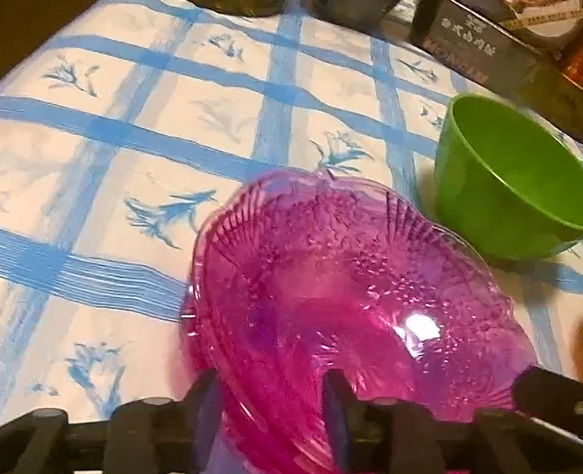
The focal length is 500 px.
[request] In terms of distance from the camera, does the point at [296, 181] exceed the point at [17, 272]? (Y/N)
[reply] Y
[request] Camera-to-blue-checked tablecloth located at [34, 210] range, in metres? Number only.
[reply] 0.258
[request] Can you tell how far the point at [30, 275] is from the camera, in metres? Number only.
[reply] 0.230
